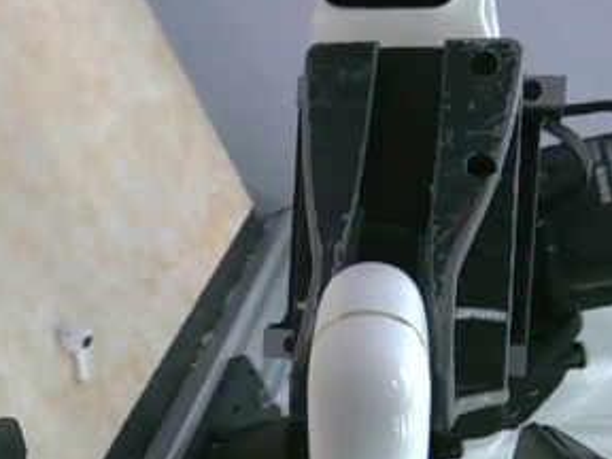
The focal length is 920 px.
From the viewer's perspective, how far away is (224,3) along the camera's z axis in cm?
73.7

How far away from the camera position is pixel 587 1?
687 millimetres

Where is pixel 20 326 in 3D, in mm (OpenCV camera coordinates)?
(-144, 48, 451)

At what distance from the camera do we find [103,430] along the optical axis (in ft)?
1.58

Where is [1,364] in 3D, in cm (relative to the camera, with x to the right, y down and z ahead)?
(-14.6, 6.4, 42.9)

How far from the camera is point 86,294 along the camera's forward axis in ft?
1.67

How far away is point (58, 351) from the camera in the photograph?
0.47 m

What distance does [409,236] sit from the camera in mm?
248

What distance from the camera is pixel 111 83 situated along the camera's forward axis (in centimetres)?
60.8

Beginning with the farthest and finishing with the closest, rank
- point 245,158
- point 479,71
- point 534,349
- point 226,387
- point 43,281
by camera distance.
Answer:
point 245,158 → point 226,387 → point 43,281 → point 534,349 → point 479,71

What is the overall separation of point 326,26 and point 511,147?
75 millimetres

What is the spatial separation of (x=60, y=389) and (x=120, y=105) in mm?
221

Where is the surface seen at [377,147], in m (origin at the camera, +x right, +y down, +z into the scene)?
(0.019, -0.022, 0.263)

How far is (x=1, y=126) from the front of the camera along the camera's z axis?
0.49 m

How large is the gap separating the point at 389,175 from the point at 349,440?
10.7 centimetres

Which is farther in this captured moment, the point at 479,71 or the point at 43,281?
the point at 43,281

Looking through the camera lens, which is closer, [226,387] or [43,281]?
[43,281]

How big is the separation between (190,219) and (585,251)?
1.183 ft

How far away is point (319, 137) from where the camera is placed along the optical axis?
10.18 inches

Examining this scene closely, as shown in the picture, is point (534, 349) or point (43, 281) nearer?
point (534, 349)

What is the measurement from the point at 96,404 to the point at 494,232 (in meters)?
0.29

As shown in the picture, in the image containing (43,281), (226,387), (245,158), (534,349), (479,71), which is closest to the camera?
(479,71)

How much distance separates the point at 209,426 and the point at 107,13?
0.944 feet
